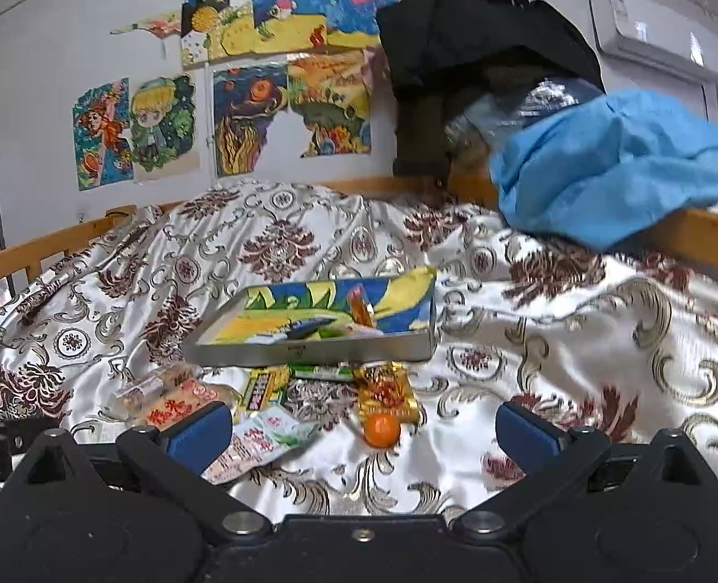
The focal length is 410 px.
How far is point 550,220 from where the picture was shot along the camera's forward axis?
1.904ft

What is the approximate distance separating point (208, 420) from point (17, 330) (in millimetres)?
682

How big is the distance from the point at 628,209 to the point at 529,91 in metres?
0.594

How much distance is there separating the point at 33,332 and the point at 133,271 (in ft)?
1.032

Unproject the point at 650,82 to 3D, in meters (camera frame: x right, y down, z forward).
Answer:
(1.314, -0.970, 1.318)

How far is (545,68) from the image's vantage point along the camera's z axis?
817 mm

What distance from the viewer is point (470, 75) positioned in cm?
86.4

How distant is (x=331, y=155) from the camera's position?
1.325 m

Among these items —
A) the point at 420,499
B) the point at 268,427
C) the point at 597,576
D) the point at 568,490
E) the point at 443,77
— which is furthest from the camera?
the point at 443,77

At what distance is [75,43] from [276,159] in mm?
1005

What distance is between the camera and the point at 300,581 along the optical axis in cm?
4.3

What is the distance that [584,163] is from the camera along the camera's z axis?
1.673 feet

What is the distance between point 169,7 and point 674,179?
1566 millimetres

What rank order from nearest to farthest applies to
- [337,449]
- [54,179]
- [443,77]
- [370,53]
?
[337,449] → [443,77] → [370,53] → [54,179]

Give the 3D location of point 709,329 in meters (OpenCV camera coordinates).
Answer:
(0.286, 0.027, 0.240)

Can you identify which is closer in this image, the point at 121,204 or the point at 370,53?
the point at 370,53

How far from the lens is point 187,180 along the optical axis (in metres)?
1.289

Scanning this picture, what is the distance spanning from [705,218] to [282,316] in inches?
25.46

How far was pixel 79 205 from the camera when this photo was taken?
1.255m

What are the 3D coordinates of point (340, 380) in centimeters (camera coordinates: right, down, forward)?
(-2.3, 10.6, 47.8)

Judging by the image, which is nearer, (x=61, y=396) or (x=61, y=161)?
(x=61, y=396)

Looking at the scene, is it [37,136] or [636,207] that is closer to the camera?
[636,207]

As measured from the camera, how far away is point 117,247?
0.955m
